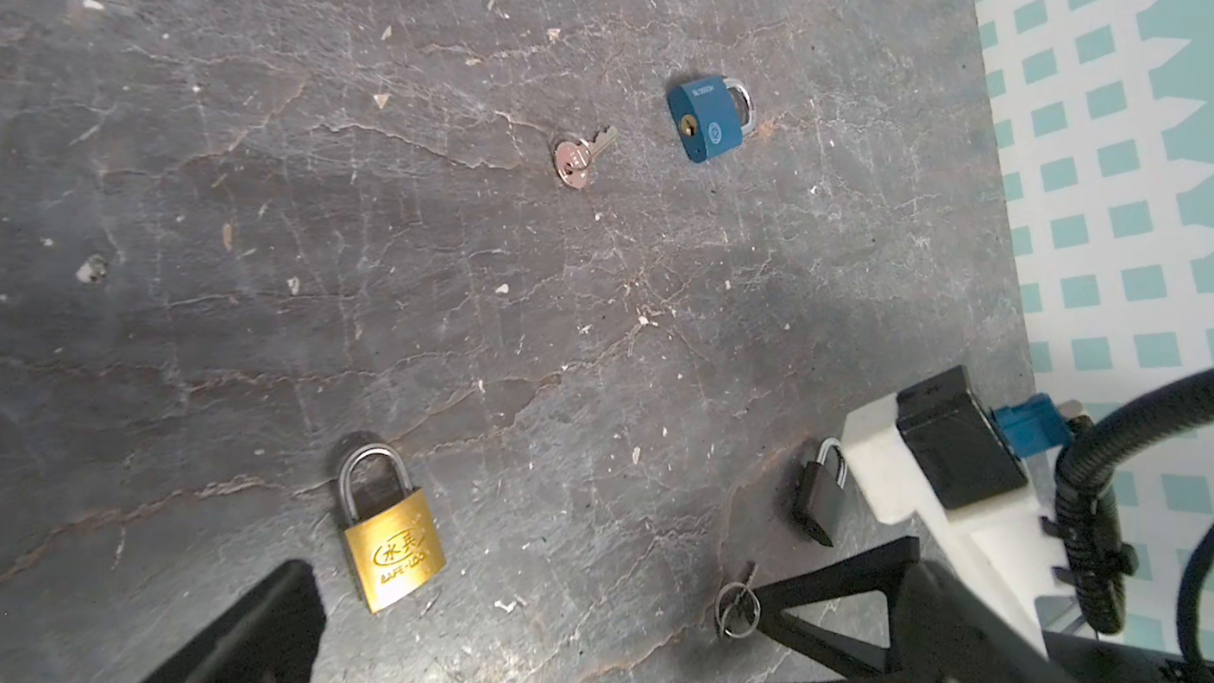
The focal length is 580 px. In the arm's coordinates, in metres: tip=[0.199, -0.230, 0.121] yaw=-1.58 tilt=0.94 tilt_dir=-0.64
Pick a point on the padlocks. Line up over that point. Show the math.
Padlocks: at (389, 545)
Where the gripper would land: (379, 522)
Offset right in the picture ≈ 0.004 m
Offset up in the picture ≈ -0.006 m
Picture right, in the arm's axes = (cos(yaw), sin(yaw)) = (cos(-1.58), sin(-1.58)) = (-0.009, -1.000)
Picture up, in the arm's axes = (-sin(yaw), cos(yaw)) = (1.000, -0.009)
Move = offset right × picture right + offset up × picture up = 0.004 × (-0.009, -1.000) + (-0.006) × (1.000, -0.009) = (-0.006, -0.004) m
New position = tip + move = (0.199, -0.230) + (-0.006, -0.004) = (0.193, -0.234) m
Length of the move = √((-0.006)² + (-0.004)²) = 0.007 m
Lined up before the move (within 0.02 m)? 0.007 < 0.02, so yes
